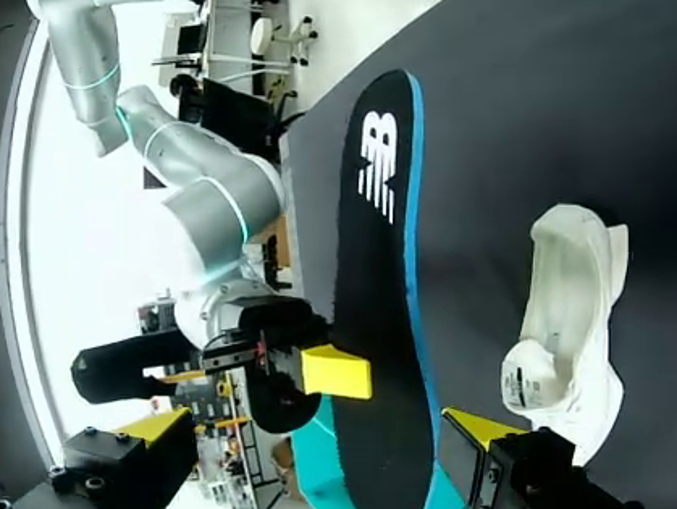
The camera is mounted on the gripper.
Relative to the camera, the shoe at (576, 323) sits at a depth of 24.3 cm.
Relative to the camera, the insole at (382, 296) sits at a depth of 15.1 cm.
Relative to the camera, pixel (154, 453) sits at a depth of 6.7 cm.
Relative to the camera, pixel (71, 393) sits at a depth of 229.6 cm.
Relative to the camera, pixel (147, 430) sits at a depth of 7.4 cm.
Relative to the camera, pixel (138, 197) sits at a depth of 272.5 cm.
